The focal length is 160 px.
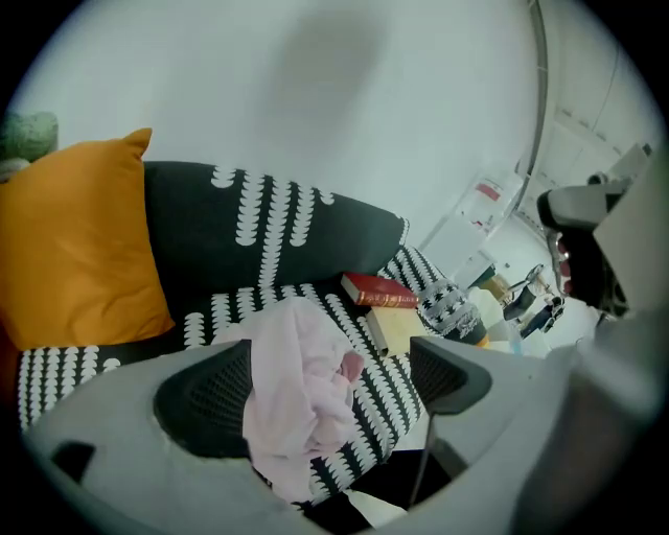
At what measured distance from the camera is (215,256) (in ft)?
1.036

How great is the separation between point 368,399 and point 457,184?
115.0 cm

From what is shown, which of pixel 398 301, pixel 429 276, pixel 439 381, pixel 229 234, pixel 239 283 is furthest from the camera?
pixel 429 276

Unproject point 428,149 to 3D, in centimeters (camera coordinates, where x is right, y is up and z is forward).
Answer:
(37.5, 46.6, 49.8)

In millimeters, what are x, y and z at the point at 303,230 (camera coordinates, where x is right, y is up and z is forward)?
(-84, 94, 415)

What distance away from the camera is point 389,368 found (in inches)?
15.63

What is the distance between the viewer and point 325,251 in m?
0.502

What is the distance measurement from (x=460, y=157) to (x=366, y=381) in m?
1.080

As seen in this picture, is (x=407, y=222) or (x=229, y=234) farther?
(x=407, y=222)

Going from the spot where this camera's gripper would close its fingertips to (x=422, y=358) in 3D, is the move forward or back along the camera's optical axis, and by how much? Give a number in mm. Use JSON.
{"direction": "back", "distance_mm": 20}

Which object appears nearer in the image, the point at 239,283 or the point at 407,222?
the point at 239,283

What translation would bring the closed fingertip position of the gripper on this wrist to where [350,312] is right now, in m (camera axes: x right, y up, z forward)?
(0.044, -0.105, 0.397)

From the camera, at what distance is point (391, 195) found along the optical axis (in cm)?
59.5

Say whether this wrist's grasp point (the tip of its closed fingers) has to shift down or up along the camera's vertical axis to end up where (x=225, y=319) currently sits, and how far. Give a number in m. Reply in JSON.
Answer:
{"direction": "down", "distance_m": 0.082}

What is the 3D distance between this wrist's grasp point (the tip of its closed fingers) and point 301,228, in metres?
0.349

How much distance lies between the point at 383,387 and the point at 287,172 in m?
0.612

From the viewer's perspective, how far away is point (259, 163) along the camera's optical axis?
311mm

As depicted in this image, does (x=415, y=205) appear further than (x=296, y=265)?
Yes

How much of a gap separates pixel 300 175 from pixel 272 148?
0.325 ft

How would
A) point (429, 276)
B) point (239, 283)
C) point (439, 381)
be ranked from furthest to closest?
point (429, 276) > point (239, 283) > point (439, 381)

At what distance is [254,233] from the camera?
344mm

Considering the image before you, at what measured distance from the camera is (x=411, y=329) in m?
0.490

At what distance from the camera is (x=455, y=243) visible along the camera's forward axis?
91.6 centimetres

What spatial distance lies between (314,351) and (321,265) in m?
0.347

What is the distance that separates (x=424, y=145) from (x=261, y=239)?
674 mm

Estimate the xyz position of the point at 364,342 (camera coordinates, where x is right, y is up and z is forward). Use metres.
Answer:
(0.087, -0.229, 0.436)

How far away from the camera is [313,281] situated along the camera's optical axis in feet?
1.806
